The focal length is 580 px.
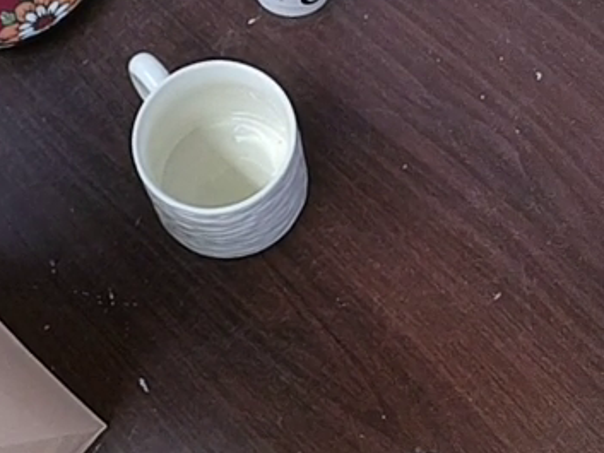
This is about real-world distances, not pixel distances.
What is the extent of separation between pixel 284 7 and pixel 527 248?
0.243 metres

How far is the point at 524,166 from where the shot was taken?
39.1cm

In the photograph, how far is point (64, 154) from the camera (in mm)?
389

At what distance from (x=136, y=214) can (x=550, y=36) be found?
0.346 metres

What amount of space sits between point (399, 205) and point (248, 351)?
135 mm

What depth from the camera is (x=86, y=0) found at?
0.425 meters

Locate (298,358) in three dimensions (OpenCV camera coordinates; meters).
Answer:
(-0.001, 0.082, 0.356)

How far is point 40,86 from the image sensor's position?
1.324 feet

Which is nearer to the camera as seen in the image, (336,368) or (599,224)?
(336,368)

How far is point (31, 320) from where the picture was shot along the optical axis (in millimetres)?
357

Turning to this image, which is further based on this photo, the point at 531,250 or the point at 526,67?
the point at 526,67

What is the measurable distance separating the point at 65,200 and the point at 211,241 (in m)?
0.121

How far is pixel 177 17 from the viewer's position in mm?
420

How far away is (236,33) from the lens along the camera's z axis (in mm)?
417

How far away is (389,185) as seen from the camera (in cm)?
38.6

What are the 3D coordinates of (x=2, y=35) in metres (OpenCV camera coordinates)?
(-0.239, -0.154, 0.406)

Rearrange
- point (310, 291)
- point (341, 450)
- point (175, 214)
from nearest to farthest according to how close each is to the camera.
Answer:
point (175, 214) → point (341, 450) → point (310, 291)

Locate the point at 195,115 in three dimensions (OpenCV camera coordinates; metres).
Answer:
(-0.062, -0.065, 0.333)

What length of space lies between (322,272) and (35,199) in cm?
20.6

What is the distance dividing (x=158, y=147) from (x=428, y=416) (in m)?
0.231

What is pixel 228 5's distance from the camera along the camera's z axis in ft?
1.390

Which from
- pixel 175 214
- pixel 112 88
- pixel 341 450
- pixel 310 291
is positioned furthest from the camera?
pixel 112 88

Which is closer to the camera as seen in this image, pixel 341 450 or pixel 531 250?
pixel 341 450
